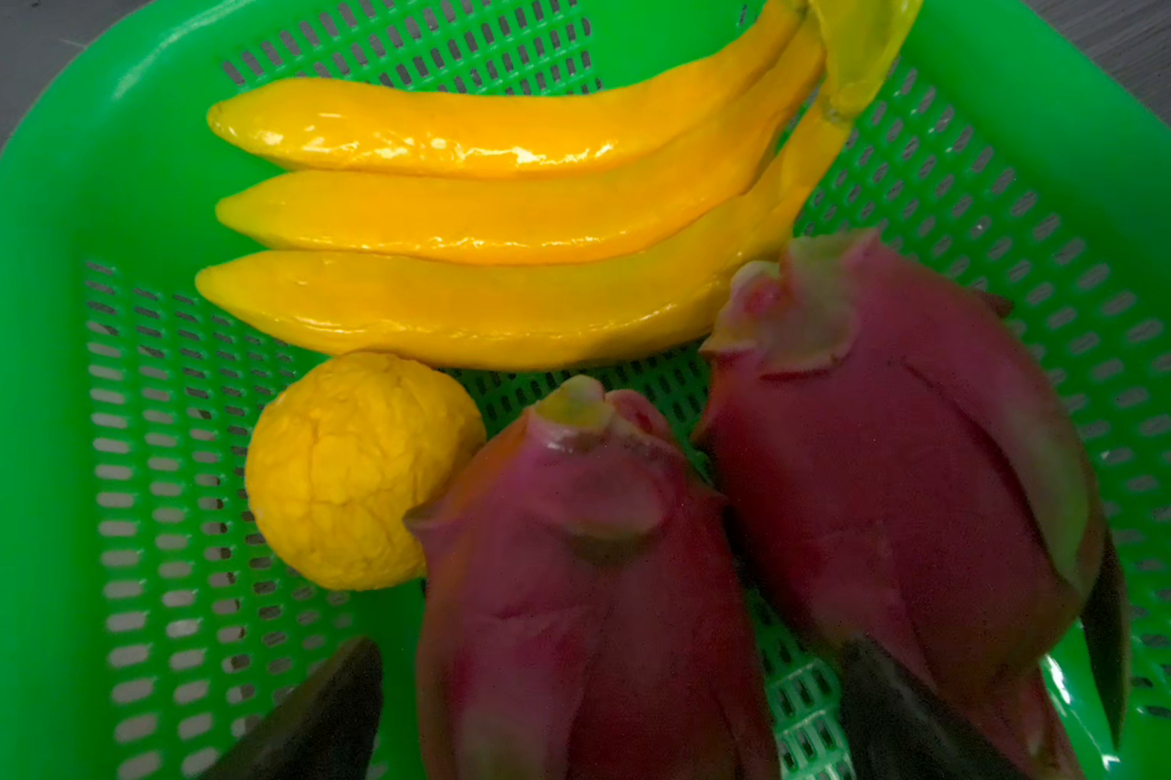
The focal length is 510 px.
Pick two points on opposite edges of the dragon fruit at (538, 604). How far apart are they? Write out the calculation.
Actual span ≈ 6.7 cm
Edges: (424, 611), (742, 594)
Apparent span = √((742 - 424)² + (611 - 594)²) = 318 px
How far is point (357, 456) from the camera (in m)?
0.136
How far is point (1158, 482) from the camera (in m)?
0.120
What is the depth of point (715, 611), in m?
0.104
